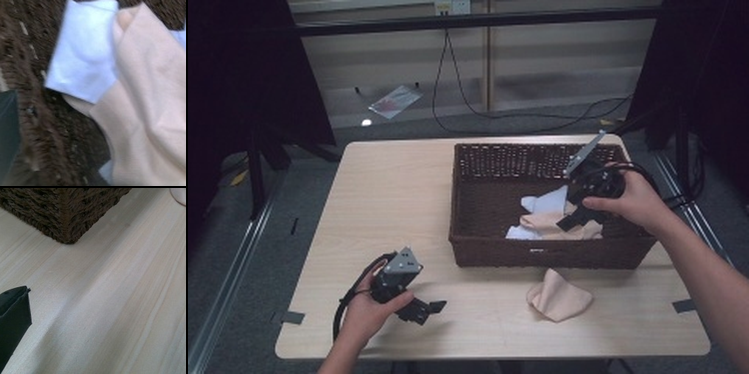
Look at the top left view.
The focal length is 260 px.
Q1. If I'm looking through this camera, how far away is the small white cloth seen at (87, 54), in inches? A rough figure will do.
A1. That's 8 inches.

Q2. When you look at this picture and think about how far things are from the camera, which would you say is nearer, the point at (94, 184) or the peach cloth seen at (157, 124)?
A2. The peach cloth seen at (157, 124) is nearer.

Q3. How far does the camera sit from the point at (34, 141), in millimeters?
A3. Close to 160 millimeters.

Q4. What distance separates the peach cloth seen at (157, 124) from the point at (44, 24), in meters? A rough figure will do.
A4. It comes to 0.14 meters.

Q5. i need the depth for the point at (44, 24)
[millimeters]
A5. Somewhere near 234 millimeters.

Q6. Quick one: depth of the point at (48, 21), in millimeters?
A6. About 234 millimeters.

